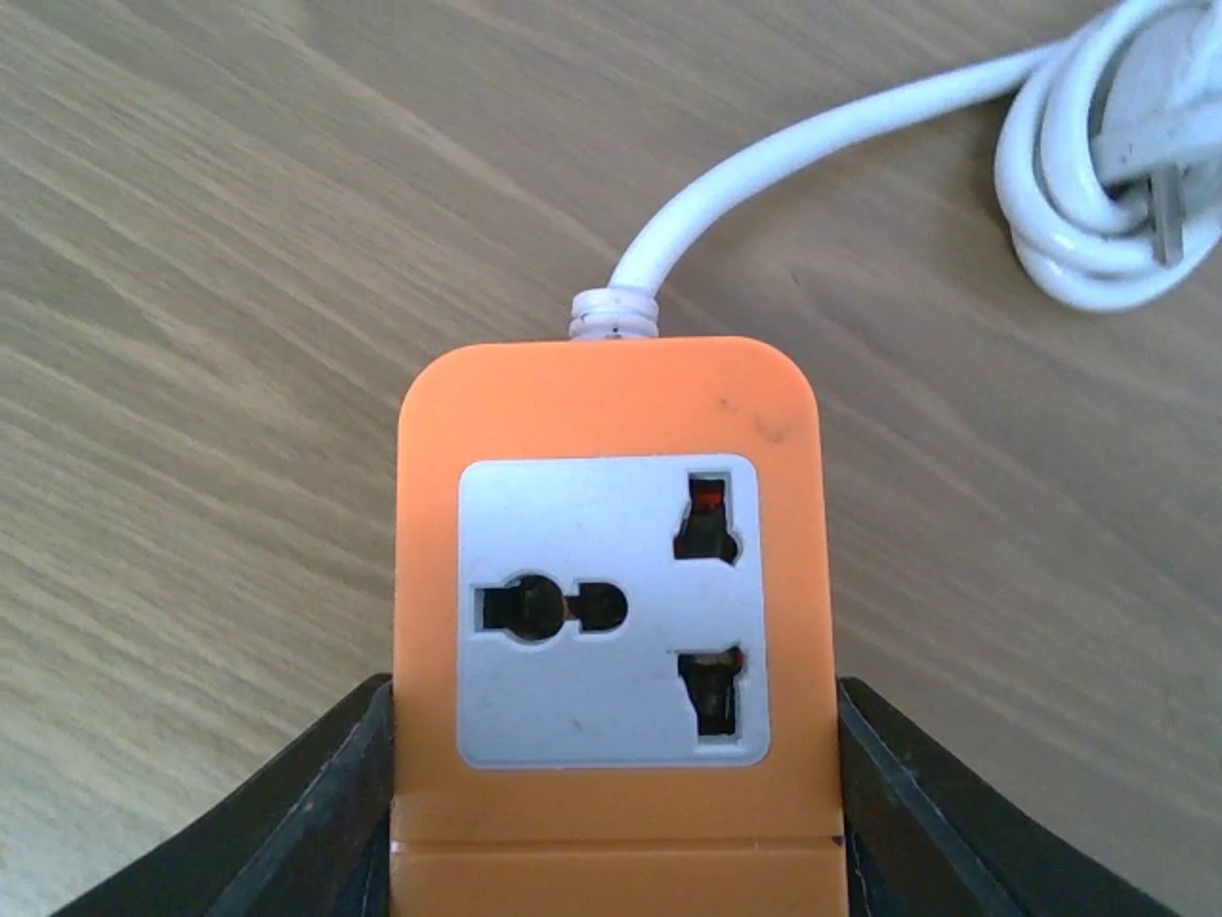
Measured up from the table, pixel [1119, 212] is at 19 millimetres.
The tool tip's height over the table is 31 millimetres.
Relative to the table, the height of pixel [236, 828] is 65 millimetres.
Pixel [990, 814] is 73 millimetres above the table.
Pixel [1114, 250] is 16 millimetres above the table.
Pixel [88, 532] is 0 millimetres above the table.
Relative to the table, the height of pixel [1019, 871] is 79 millimetres.
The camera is 130 millimetres above the table.
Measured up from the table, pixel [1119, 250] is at 16 millimetres.
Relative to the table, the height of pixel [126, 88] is 0 millimetres.
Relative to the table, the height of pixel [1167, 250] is 20 millimetres.
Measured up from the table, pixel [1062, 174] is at 18 millimetres.
